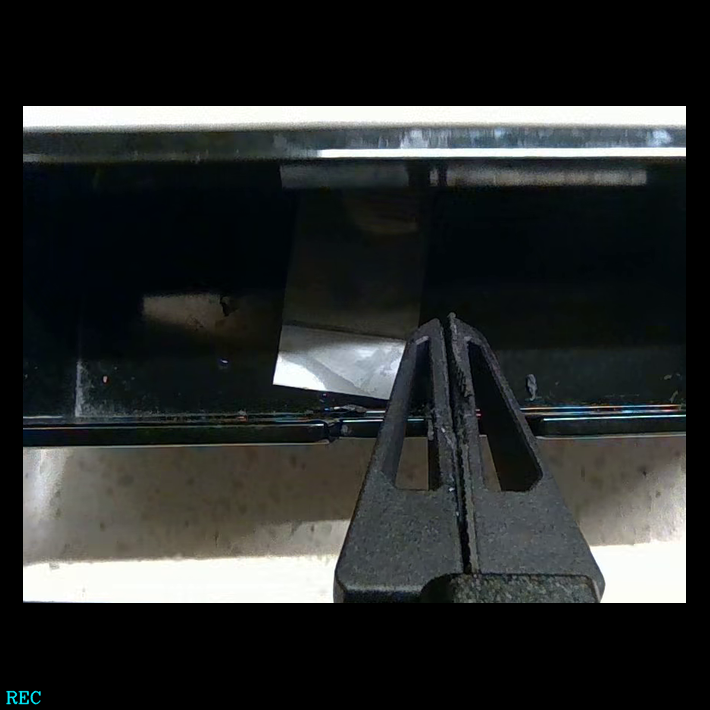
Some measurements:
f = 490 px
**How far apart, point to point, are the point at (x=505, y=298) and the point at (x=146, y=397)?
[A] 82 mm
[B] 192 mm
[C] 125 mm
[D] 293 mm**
C

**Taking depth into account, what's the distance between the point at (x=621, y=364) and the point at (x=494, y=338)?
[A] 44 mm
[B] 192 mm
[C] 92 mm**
A

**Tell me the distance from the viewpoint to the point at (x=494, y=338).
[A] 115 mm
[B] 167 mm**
B

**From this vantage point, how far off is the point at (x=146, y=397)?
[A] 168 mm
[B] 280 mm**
A

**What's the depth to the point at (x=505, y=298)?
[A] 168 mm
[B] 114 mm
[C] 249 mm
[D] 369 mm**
A

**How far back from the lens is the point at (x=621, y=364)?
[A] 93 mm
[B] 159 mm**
B

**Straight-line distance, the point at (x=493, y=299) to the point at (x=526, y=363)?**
25 mm

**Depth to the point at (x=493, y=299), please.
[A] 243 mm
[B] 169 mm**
B

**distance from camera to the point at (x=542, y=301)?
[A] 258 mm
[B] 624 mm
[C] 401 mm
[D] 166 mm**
D

